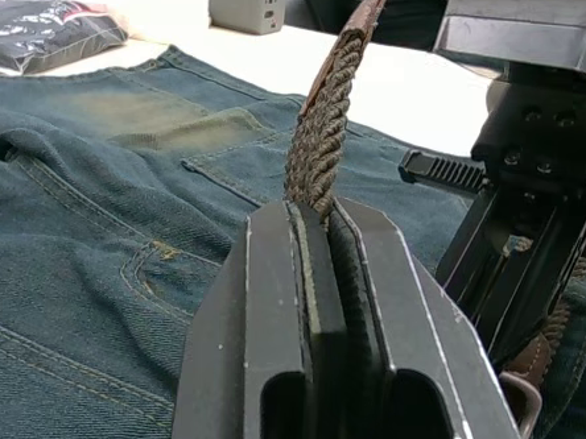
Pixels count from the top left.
Distance, the surface at (190, 340) to the surface at (58, 87), in centimetres? Answer: 47.1 cm.
quick check: the surface at (350, 319) or the surface at (161, 328) closer to cam? Answer: The surface at (350, 319).
Give an estimate of the distance between the surface at (161, 328) and the surface at (350, 319). In centimetres, please. Answer: 15.6 cm.
what depth is the surface at (58, 87) at
In centimetres, please. Answer: 46.5 cm.
depth of the surface at (374, 161)
In centimetres, please. Answer: 38.4 cm.
quick q: the surface at (318, 266) under 10 cm from the cam? Write 1 for yes and 0 for no. Answer: 1
